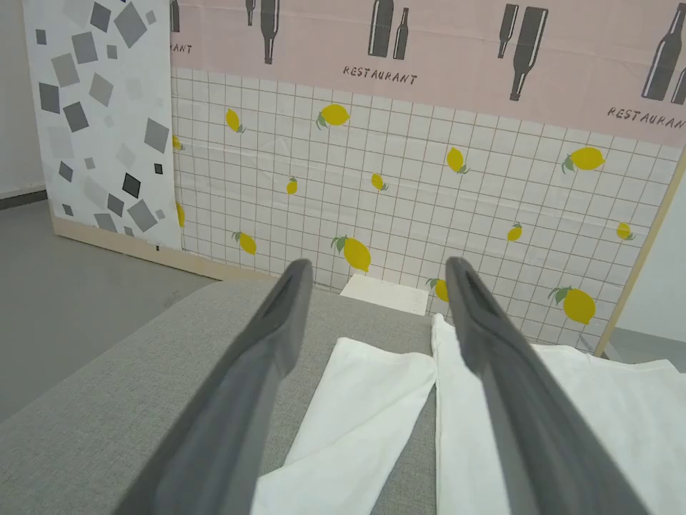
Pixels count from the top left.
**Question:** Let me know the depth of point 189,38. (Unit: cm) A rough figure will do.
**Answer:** roughly 90 cm

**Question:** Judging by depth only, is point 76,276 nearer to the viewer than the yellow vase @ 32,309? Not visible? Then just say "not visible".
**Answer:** not visible

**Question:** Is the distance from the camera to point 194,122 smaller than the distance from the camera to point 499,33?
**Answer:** no

